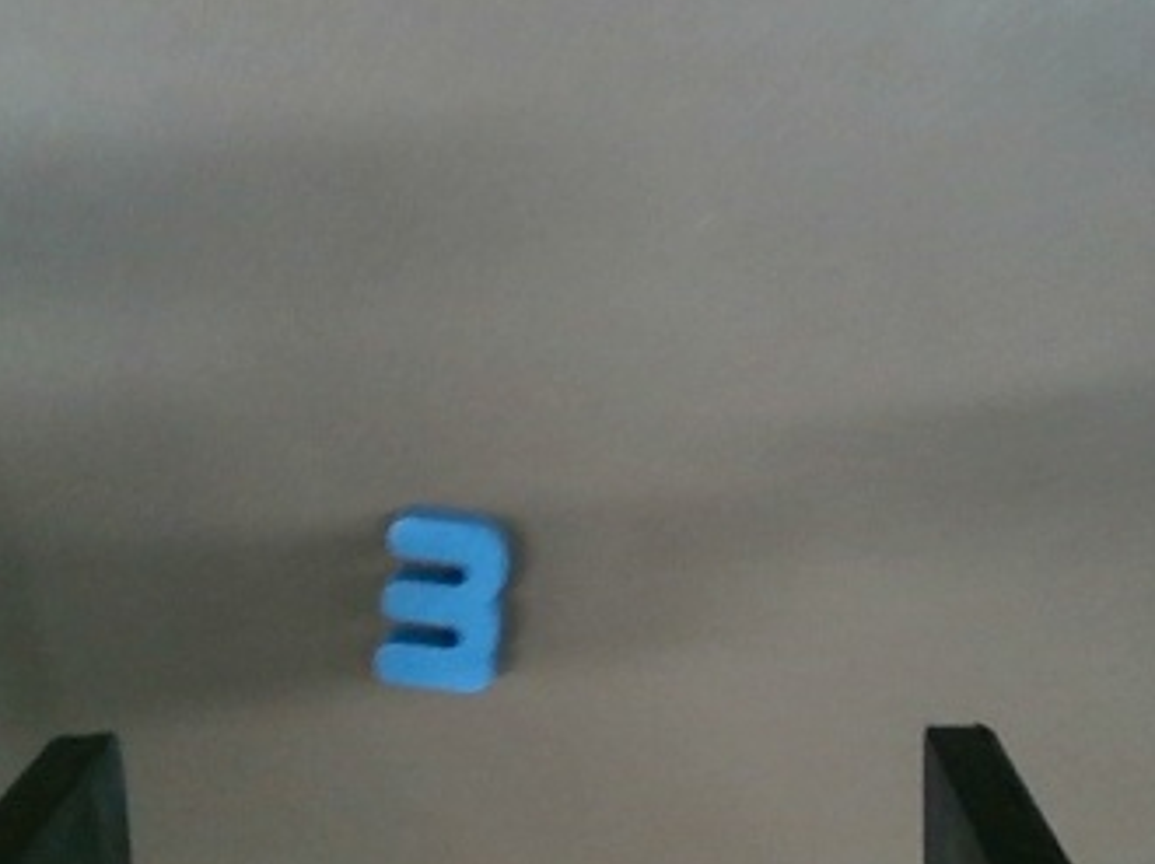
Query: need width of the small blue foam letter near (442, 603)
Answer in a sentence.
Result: For the small blue foam letter near (442, 603), the width is 2.3 centimeters.
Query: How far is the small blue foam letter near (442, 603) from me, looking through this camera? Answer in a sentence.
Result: The range from the camera to the small blue foam letter near (442, 603) is 27.1 centimeters.
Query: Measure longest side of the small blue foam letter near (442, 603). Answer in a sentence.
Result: Lengthwise, the small blue foam letter near (442, 603) comes in at around 3.7 centimeters.
